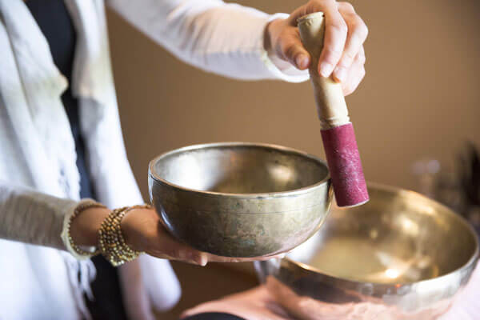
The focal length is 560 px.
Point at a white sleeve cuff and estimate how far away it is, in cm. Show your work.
Location: (280, 64)
Endpoints: (267, 20), (290, 82)
Size in pixels = sqrt((290 - 267)**2 + (82 - 20)**2) = 66 px
True size ~ 8.8 cm
Depth = focal length * true size / size in pixels = 560 * 8.8 / 66 = 74.7 cm
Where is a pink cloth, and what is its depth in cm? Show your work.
Location: (345, 166)
Endpoints: (336, 126), (354, 205)
Size in pixels = sqrt((354 - 336)**2 + (205 - 126)**2) = 81 px
True size ~ 8.2 cm
Depth = focal length * true size / size in pixels = 560 * 8.2 / 81 = 56.7 cm
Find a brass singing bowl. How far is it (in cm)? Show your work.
Location: (240, 197)
Endpoints: (150, 192), (330, 202)
Size in pixels = sqrt((330 - 150)**2 + (202 - 192)**2) = 180 px
True size ~ 17.7 cm
Depth = focal length * true size / size in pixels = 560 * 17.7 / 180 = 55.1 cm
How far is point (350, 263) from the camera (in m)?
0.836
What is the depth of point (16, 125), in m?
0.735
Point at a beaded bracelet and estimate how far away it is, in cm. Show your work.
Location: (116, 238)
Endpoints: (114, 266), (119, 208)
Size in pixels = sqrt((119 - 114)**2 + (266 - 208)**2) = 58 px
True size ~ 6.8 cm
Depth = focal length * true size / size in pixels = 560 * 6.8 / 58 = 65.7 cm
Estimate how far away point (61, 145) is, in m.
0.794
